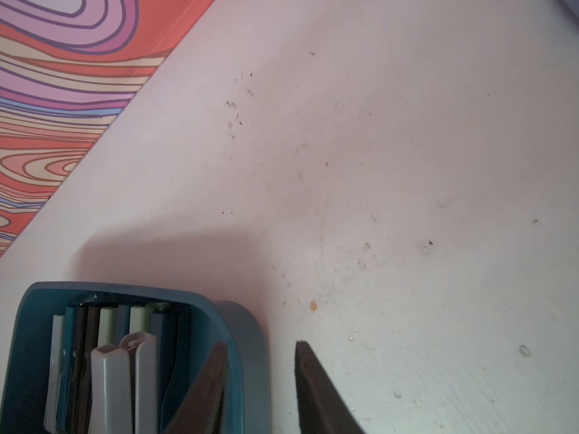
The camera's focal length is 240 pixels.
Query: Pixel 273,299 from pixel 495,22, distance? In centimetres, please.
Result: Roughly 26.1 cm.
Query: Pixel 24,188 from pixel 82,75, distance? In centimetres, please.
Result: Roughly 27.3 cm.
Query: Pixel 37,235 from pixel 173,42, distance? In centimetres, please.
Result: Roughly 43.1 cm.
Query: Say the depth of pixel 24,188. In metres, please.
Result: It's roughly 0.420 m from the lens.
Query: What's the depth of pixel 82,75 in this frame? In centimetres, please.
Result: Close to 33.3 cm.
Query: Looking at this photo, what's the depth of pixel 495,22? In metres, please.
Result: Looks like 0.196 m.
